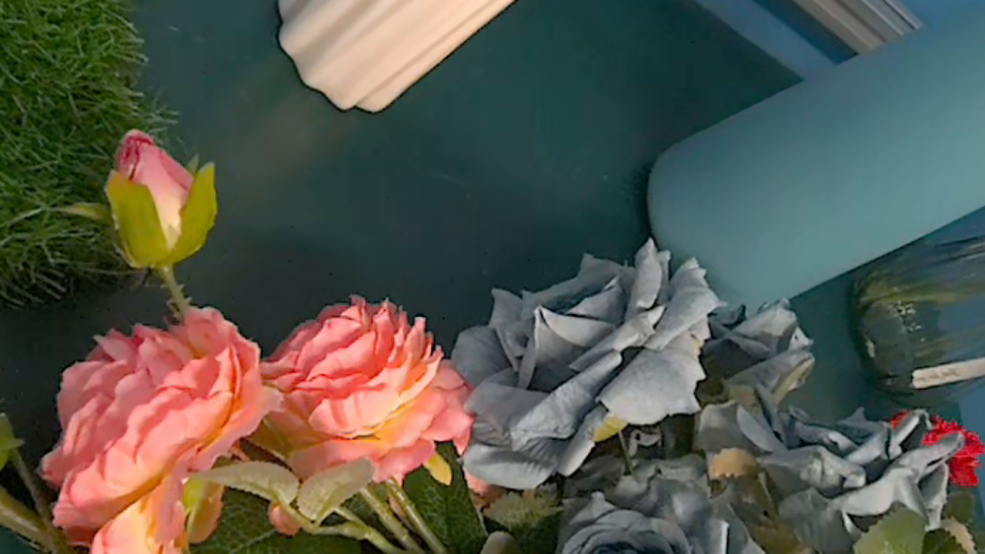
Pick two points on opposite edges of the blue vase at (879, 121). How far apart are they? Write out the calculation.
True size ≈ 8.2 cm
Opposite edges: (850, 60), (932, 232)
Size in pixels = √((932 - 850)² + (232 - 60)²) = 191 px
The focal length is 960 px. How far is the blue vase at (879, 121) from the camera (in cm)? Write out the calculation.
Distance = focal length × true size / size in pixels = 960 × 8.2 / 191 = 41.2 cm
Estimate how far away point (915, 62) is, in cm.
41.1
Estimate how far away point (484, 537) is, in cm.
29.8
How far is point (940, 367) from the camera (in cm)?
60.5
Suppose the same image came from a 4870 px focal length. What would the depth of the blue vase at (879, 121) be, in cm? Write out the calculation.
Distance = focal length × true size / size in pixels = 4870 × 8.2 / 191 = 209.1 cm
